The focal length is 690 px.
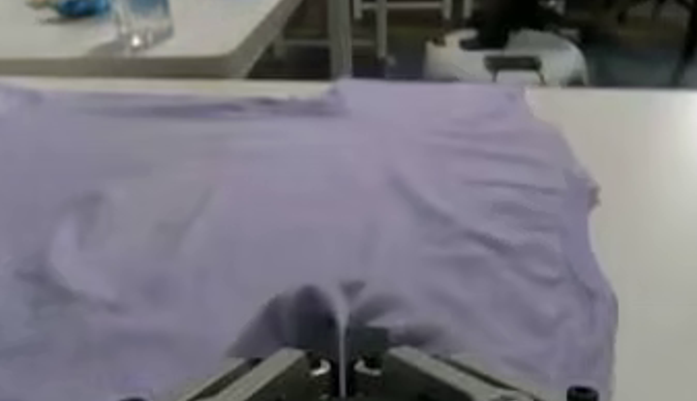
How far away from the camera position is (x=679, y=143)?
1.728ft

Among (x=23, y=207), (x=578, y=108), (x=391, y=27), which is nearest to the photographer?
(x=23, y=207)

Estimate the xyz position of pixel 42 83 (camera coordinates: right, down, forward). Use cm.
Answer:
(-31.3, -11.9, 70.9)

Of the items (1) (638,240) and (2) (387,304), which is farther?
(1) (638,240)

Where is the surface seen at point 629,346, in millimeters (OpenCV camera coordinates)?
(139, 72, 333)

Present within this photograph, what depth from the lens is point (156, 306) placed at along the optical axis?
0.374 metres

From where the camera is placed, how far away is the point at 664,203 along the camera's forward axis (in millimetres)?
451

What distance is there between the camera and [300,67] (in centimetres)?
303.1

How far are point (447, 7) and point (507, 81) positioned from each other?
1.692 meters

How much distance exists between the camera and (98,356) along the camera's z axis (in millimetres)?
339

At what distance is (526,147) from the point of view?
0.526 metres

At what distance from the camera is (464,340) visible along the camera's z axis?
13.32 inches

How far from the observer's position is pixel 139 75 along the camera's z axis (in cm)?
78.0

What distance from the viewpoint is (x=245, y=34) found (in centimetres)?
83.0

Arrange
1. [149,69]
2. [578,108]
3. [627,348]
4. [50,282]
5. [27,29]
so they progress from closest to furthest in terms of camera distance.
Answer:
[627,348] → [50,282] → [578,108] → [149,69] → [27,29]

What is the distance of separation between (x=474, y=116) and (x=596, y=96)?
12.5 centimetres

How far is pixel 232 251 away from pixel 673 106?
0.403m

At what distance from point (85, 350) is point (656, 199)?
365 mm

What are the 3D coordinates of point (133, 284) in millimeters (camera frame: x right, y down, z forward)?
(-123, 48, 391)

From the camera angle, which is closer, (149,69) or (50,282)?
(50,282)

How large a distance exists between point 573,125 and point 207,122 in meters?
0.308

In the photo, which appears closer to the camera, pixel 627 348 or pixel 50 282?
pixel 627 348

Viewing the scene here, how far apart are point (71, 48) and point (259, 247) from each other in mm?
521
